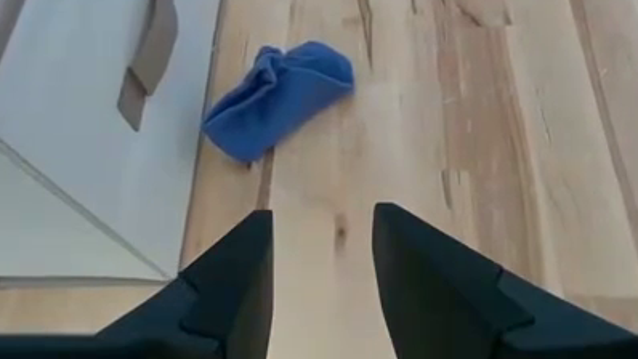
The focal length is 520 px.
the point at <175, 10> farther than the point at <247, 330> by	28.9 cm
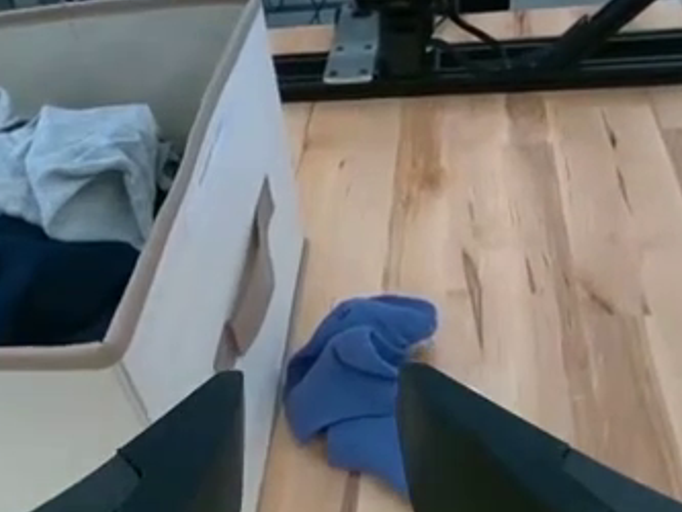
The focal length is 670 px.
the point at <363, 140> farther than the point at <431, 343> by	21.1 cm
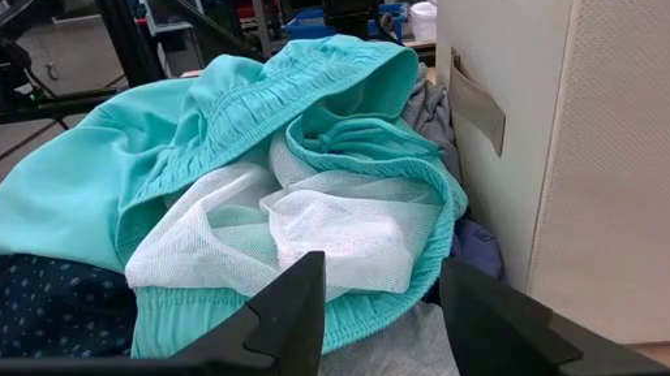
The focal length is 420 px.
the point at <127, 24> farther than the point at <35, 276> by	40.6 cm
